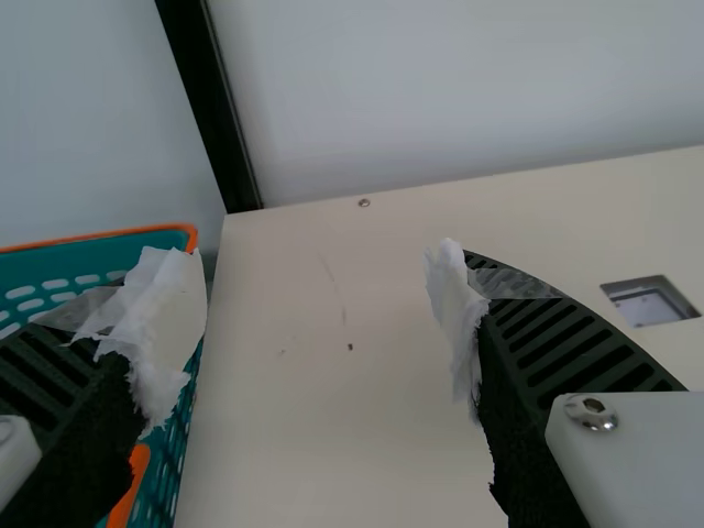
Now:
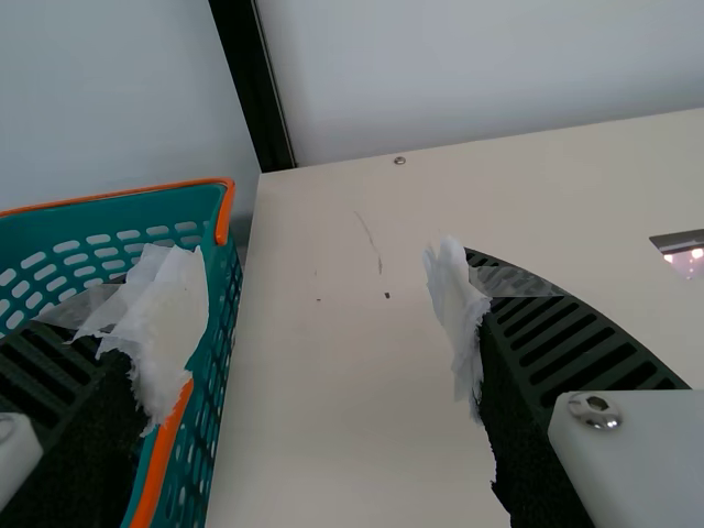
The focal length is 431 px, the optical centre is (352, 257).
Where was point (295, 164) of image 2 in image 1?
[260, 204]
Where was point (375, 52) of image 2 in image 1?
[339, 96]
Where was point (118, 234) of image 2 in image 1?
[76, 279]
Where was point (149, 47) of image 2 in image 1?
[109, 89]
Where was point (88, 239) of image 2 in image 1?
[44, 284]
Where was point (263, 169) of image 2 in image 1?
[228, 210]
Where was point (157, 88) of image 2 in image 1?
[119, 129]
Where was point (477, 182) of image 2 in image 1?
[440, 224]
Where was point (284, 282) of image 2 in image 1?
[248, 331]
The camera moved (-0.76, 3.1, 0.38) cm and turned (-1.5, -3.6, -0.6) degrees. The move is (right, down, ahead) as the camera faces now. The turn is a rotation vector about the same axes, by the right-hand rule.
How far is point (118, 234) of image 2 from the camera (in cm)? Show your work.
Match in image 1: (76, 279)
Lens distortion: small
With the camera's turn undone = (76, 279) rotated by (1.5, 3.6, 0.6) degrees = (113, 264)
Shift in y = 264 - 234 = 30 px
Pixels from centre = 264 - 257 = 7 px
Depth = (focal length * move down - pixels from centre * move ahead) / shift = (431 * 3.1 - 7 * 0.38) / 30 = (1336.1 - 2.66) / 30 = 1333.44 / 30 = 44.4 cm
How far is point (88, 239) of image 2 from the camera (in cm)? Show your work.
Match in image 1: (44, 284)
Lens distortion: small
With the camera's turn undone = (44, 284) rotated by (1.5, 3.6, 0.6) degrees = (83, 269)
Shift in y = 269 - 239 = 30 px
Pixels from centre = 269 - 257 = 12 px
Depth = (focal length * move down - pixels from centre * move ahead) / shift = (431 * 3.1 - 12 * 0.38) / 30 = (1336.1 - 4.56) / 30 = 1331.54 / 30 = 44.4 cm
